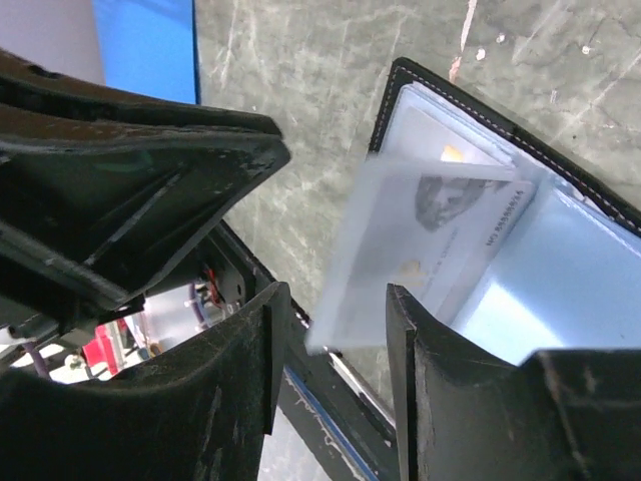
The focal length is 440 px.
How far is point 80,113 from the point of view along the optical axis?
146 millimetres

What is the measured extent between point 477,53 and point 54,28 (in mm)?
540

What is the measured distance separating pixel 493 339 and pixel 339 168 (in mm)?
117

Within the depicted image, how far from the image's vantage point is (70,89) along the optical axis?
0.481ft

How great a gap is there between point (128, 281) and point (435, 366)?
128 mm

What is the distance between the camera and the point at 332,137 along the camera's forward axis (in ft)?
0.75

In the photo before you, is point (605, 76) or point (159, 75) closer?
point (605, 76)

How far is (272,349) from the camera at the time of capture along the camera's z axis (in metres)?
0.12

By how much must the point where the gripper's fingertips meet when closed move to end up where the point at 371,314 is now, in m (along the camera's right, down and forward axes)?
(0.013, 0.010, 0.016)

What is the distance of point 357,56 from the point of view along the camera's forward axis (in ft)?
0.65

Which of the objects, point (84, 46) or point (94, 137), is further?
point (84, 46)

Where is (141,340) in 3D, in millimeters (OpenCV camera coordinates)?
(-377, 211, 951)

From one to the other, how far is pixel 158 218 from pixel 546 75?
0.14m

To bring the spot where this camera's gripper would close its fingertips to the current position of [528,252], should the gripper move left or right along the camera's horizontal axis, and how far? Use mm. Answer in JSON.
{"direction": "right", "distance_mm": 63}

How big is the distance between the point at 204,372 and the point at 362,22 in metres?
0.17

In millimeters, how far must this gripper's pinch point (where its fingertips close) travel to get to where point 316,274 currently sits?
130

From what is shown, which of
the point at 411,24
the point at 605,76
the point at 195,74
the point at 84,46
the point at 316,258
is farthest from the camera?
the point at 84,46

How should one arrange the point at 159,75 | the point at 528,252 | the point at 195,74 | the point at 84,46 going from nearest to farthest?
the point at 528,252, the point at 195,74, the point at 159,75, the point at 84,46

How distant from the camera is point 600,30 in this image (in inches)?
4.51

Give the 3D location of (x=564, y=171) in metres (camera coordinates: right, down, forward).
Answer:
(0.076, -0.021, 0.129)

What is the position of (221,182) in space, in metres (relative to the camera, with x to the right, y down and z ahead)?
(-0.036, -0.021, 0.164)

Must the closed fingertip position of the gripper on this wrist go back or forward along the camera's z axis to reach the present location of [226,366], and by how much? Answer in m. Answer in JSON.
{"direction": "back", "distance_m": 0.068}

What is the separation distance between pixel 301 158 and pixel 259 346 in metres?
0.17

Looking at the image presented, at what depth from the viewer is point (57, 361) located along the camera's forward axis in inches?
50.96

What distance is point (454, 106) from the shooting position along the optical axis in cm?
15.1

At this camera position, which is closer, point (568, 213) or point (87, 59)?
point (568, 213)

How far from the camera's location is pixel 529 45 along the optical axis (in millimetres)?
132
